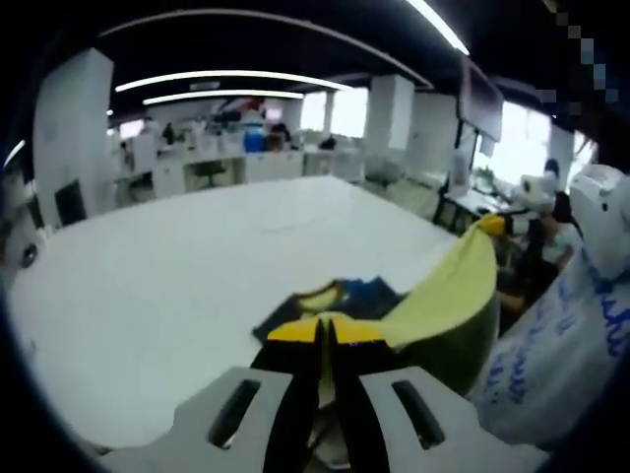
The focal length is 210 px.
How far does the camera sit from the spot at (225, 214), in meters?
0.821

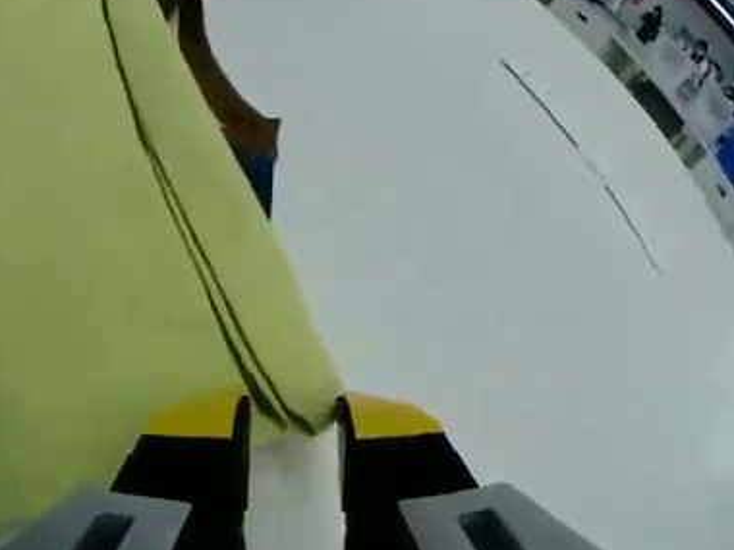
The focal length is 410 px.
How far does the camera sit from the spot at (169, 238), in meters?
0.132

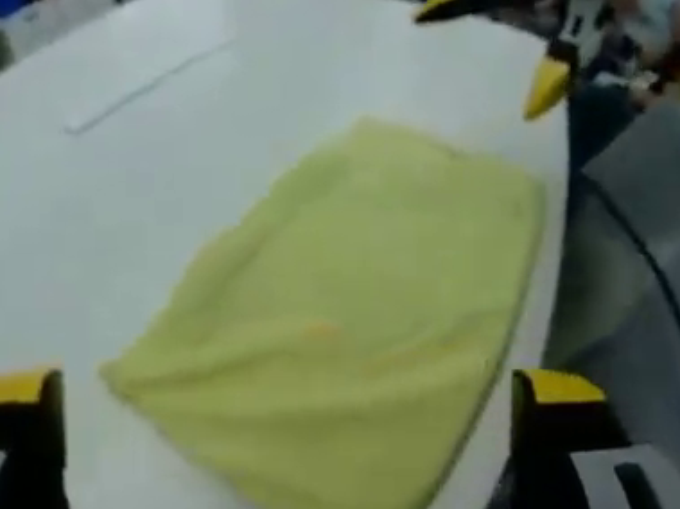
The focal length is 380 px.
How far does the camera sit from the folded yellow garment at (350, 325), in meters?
0.256

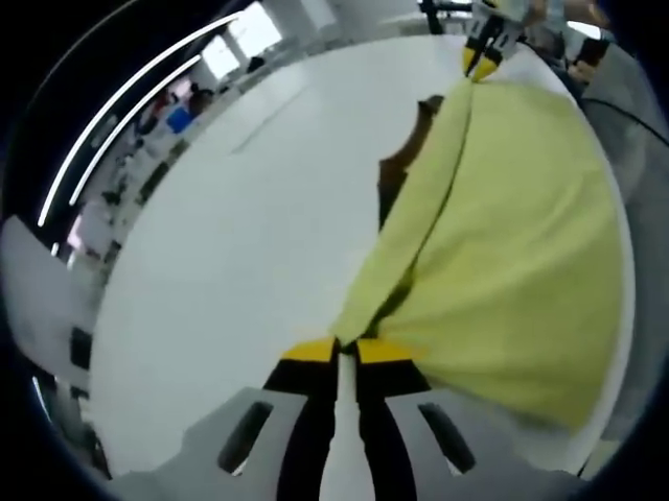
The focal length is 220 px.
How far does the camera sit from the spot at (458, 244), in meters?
0.126

